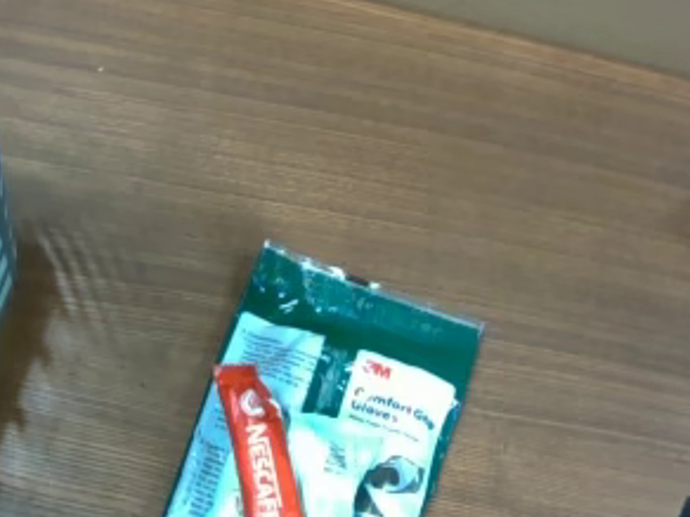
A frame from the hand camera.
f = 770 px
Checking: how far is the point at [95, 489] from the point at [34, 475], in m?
0.03

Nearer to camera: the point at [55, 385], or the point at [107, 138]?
point at [55, 385]

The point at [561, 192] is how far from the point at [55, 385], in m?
0.34

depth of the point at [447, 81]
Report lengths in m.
0.54

